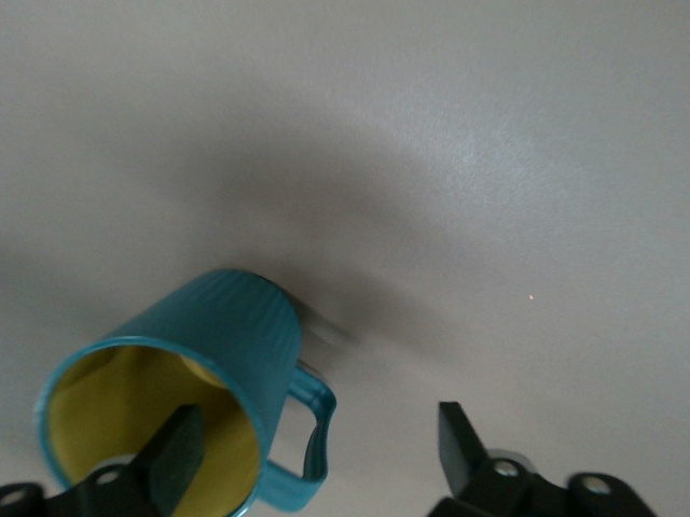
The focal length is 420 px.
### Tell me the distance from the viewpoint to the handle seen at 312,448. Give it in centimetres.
about 20.5 cm

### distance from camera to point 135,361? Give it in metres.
about 0.200 m

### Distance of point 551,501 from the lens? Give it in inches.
about 3.9 in

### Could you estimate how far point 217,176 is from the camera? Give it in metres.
about 0.207 m

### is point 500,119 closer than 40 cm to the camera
yes

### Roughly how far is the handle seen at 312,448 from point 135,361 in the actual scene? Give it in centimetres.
about 9.6 cm

